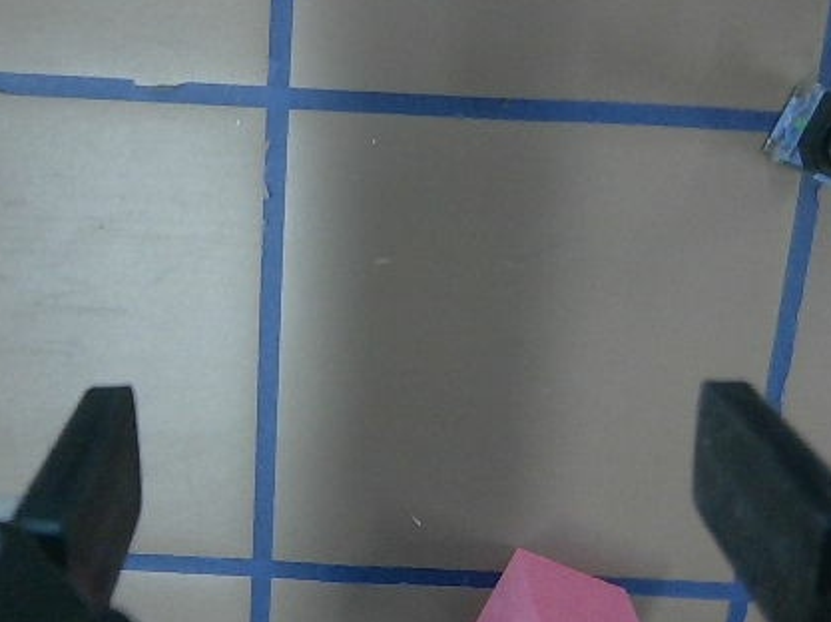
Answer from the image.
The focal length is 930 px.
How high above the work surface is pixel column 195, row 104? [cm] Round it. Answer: roughly 0 cm
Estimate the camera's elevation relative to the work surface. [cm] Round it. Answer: roughly 41 cm
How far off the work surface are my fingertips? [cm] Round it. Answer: roughly 26 cm
